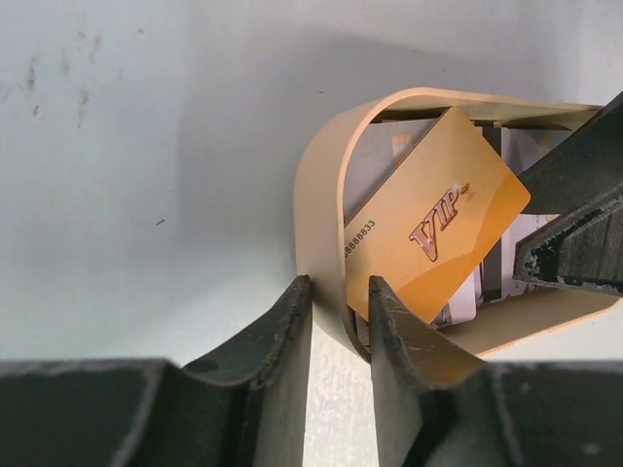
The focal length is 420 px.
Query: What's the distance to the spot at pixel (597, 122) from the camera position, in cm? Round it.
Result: 17 cm
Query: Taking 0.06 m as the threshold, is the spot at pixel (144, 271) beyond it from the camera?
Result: Yes
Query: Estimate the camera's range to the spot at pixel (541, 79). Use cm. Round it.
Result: 23 cm
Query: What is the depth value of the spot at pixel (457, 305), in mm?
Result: 177 mm
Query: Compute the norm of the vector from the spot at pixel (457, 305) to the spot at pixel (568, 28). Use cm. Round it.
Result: 18 cm
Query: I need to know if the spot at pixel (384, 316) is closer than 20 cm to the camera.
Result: Yes
